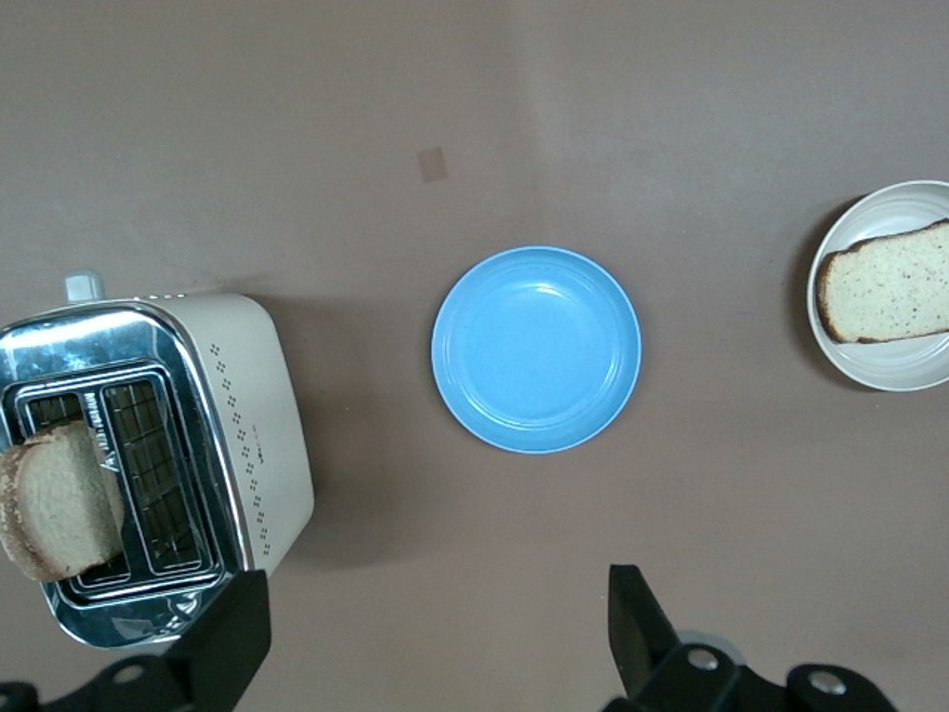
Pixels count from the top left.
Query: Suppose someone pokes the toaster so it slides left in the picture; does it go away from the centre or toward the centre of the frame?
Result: away from the centre
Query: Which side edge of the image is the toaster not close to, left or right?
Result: right
